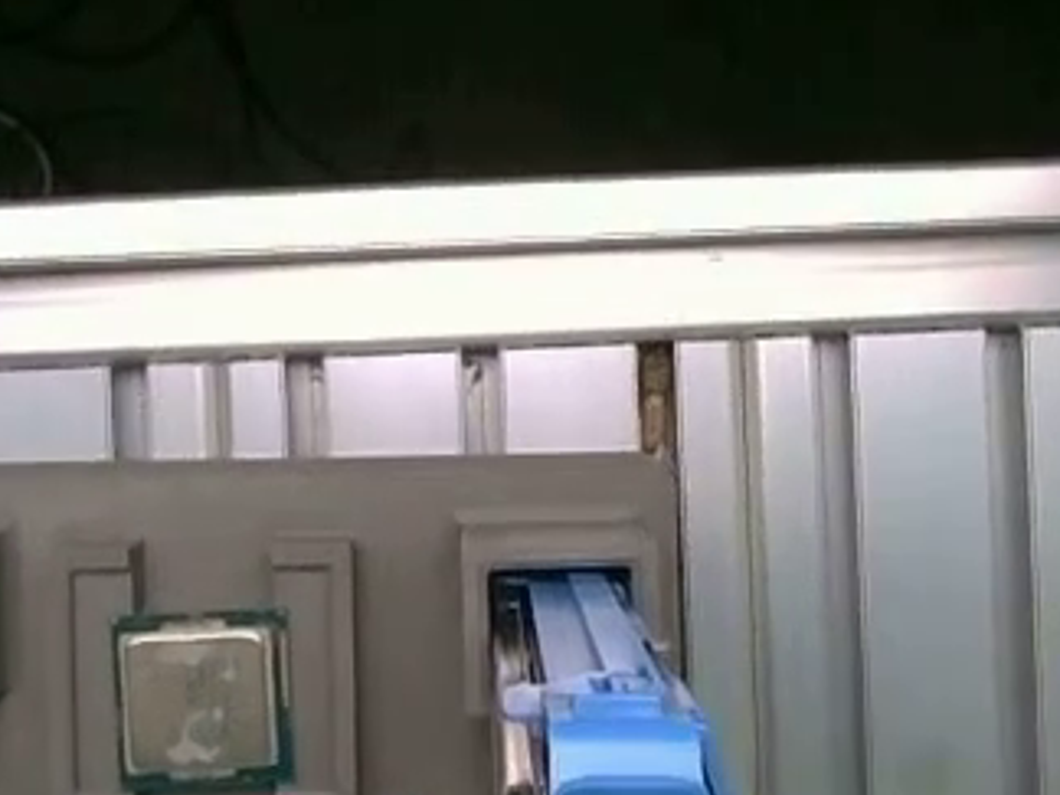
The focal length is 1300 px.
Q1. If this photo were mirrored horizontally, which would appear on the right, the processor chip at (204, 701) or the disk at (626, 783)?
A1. the processor chip

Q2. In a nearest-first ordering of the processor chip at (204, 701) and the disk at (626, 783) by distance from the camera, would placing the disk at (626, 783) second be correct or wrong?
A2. wrong

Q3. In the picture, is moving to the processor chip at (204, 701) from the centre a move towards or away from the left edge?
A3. towards

